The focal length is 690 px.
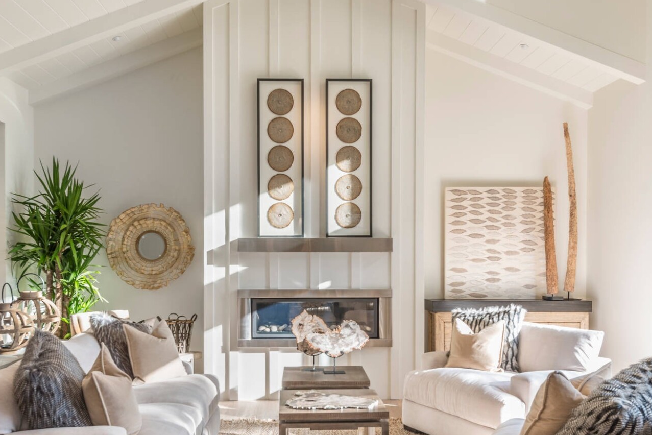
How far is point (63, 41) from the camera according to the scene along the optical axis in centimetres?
532

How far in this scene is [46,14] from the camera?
4.90 m

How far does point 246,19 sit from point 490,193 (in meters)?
2.66

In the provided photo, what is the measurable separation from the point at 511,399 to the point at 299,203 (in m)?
2.53

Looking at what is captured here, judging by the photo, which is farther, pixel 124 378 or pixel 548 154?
pixel 548 154

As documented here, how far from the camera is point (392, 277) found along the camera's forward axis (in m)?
5.87

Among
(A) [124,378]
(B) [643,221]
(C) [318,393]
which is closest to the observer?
(A) [124,378]

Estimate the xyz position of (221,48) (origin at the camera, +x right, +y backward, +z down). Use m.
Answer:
(-0.89, -5.91, -1.41)

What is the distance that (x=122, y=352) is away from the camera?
4381mm

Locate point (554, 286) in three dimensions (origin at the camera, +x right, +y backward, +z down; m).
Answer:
(2.06, -6.25, 0.63)

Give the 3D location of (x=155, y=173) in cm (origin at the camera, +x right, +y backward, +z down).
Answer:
(-159, -646, -40)

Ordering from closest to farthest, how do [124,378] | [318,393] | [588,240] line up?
[124,378] → [318,393] → [588,240]

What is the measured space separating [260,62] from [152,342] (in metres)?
2.67

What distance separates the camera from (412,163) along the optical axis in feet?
19.5

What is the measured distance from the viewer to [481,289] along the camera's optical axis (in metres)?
6.34

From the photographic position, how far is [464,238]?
6364mm

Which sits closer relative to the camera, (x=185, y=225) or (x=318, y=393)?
(x=318, y=393)

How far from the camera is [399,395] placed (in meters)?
5.82

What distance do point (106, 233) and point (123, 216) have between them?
224mm

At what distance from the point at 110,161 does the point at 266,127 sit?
5.40 ft

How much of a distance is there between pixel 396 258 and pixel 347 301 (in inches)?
22.2

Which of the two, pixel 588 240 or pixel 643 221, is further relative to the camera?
pixel 588 240

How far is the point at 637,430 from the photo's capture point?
2.50 m
